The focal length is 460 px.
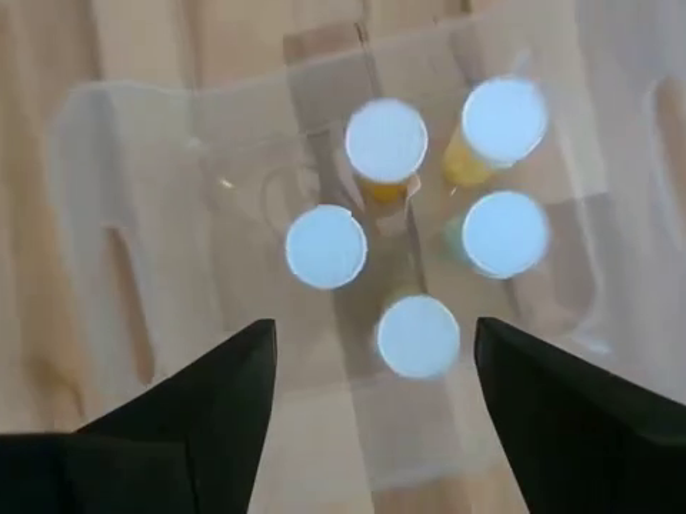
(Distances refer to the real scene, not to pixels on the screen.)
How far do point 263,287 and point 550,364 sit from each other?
0.16 meters

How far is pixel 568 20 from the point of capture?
0.675 ft

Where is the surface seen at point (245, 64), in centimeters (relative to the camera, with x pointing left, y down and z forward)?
(4.6, -9.1, 21.7)

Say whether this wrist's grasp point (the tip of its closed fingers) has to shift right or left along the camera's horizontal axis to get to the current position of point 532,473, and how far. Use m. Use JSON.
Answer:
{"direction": "right", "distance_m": 0.024}

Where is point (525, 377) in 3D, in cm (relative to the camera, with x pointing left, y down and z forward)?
(-3.2, 2.1, 8.2)

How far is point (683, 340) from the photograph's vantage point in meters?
0.21

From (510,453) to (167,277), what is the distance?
179 mm

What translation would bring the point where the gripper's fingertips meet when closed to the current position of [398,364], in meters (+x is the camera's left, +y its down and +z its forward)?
(-0.008, 0.015, 0.032)

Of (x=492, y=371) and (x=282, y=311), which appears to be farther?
(x=282, y=311)

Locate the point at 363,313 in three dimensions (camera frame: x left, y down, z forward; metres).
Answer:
(-0.010, 0.026, 0.216)

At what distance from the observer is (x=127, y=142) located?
222 millimetres

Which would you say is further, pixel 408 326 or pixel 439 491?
pixel 439 491

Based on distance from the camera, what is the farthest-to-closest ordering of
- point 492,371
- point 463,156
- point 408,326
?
point 463,156, point 408,326, point 492,371

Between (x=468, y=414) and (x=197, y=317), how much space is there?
135mm

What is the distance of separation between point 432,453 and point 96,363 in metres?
0.17

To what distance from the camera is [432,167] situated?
0.695 ft

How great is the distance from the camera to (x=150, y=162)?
0.726 ft

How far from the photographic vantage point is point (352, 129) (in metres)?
0.15

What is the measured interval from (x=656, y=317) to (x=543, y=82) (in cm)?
11.7

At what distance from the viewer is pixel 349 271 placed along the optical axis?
0.15 metres

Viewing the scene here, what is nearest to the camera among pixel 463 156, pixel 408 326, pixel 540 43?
pixel 408 326

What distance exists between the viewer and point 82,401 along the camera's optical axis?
227 millimetres

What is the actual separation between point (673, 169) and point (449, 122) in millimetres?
101

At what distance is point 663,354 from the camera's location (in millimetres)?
206

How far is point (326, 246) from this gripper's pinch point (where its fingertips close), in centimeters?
4.5

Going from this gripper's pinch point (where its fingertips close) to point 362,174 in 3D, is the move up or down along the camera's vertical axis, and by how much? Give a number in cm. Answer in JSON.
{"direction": "up", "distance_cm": 4.4}
